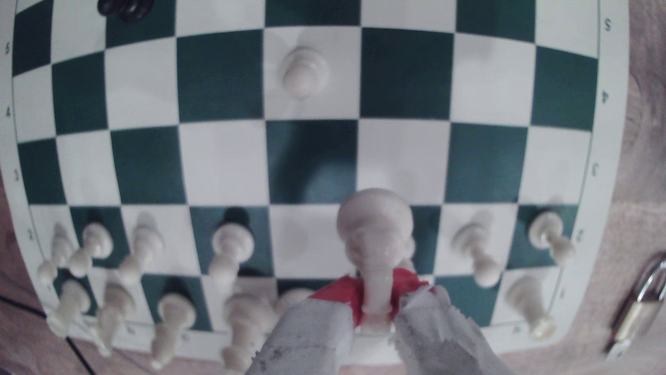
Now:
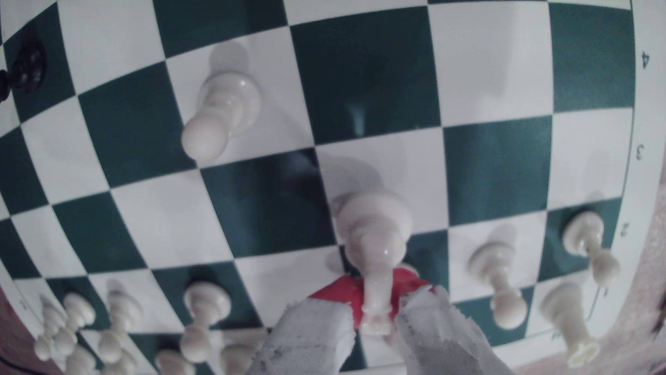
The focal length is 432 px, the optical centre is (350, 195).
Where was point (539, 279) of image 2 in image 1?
[507, 267]
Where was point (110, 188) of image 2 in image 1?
[180, 123]
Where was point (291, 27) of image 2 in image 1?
[363, 28]
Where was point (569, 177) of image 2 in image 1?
[537, 179]
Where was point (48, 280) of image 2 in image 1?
[72, 208]
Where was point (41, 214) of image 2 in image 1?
[95, 138]
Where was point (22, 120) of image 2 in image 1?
[108, 46]
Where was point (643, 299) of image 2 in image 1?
[596, 312]
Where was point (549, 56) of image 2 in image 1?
[531, 84]
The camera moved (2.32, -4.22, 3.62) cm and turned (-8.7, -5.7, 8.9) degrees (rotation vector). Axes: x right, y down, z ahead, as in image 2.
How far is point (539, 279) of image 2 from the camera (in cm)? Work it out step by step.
Match in image 1: (507, 267)
Lens distortion: too large to triangulate
Depth by eye: about 15.5 cm
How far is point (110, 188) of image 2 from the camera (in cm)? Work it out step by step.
Match in image 1: (180, 123)
Lens distortion: too large to triangulate
Depth by eye: about 12.7 cm
